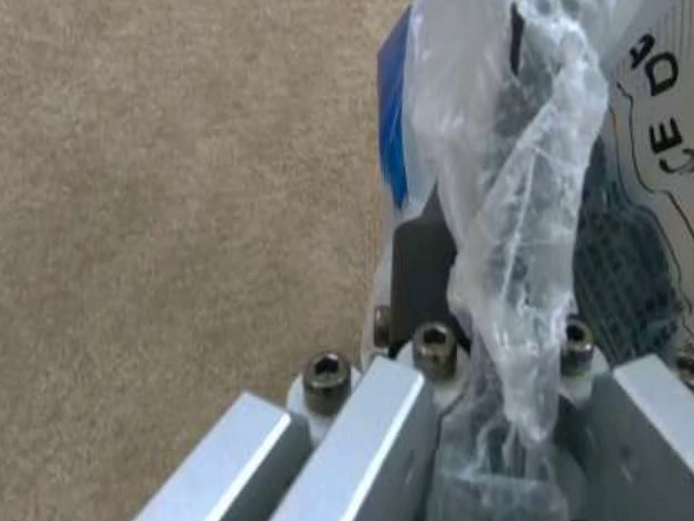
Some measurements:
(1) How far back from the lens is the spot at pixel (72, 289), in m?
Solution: 0.403
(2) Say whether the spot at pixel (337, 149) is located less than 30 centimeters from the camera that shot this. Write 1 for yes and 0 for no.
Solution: 0
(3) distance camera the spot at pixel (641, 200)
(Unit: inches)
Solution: 9.6
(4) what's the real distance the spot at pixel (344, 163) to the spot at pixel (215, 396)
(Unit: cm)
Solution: 16.7
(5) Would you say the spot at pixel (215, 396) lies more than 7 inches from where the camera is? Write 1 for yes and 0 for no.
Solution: 1
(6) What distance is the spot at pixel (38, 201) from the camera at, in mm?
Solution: 413
